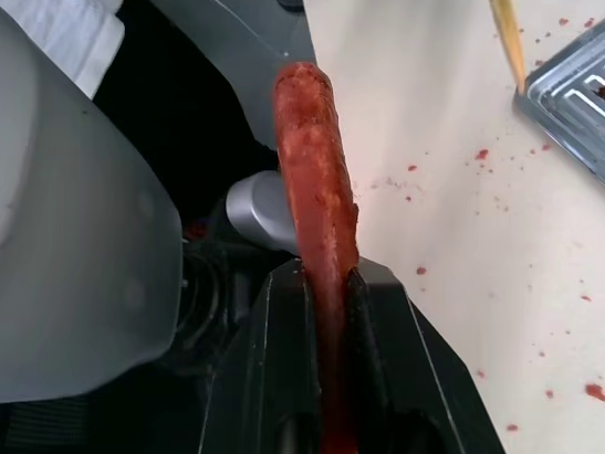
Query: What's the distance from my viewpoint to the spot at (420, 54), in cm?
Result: About 30.4 cm.
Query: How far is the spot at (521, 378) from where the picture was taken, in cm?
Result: About 21.2 cm.
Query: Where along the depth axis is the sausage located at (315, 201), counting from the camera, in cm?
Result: About 8.6 cm.
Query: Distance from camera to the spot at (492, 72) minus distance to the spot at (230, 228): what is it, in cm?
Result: About -19.3 cm.
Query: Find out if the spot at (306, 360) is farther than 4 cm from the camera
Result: Yes.
